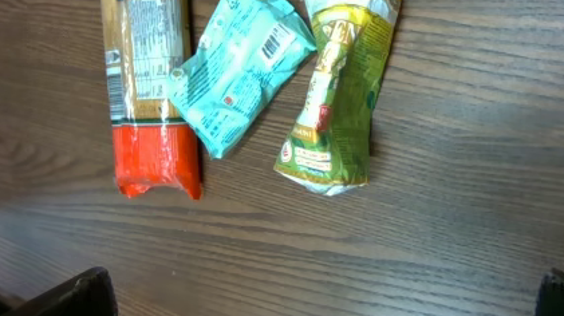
the teal packet - width	71 mm.
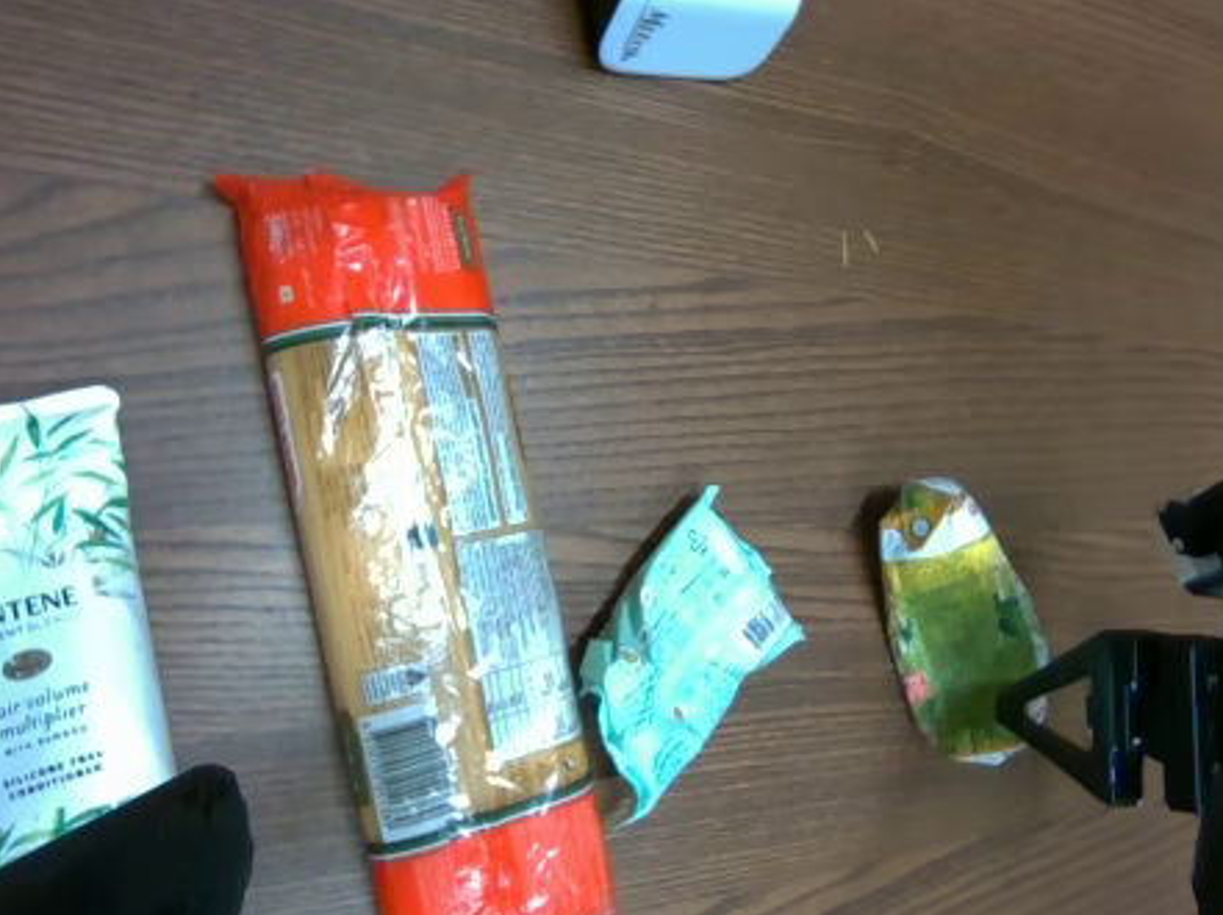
the green tea packet at 966,636 - width	68 mm.
